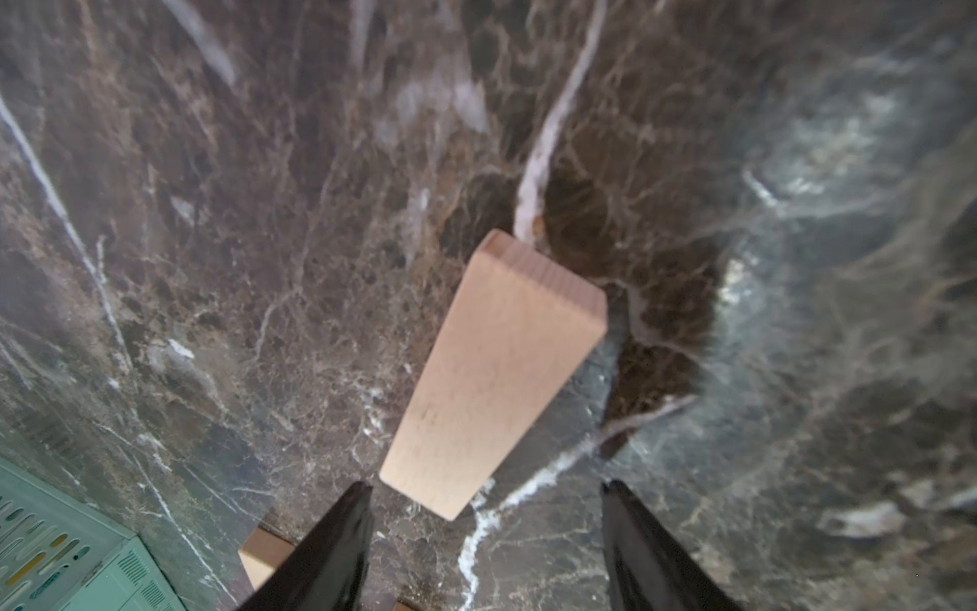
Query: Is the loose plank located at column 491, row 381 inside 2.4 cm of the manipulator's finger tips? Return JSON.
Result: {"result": false}
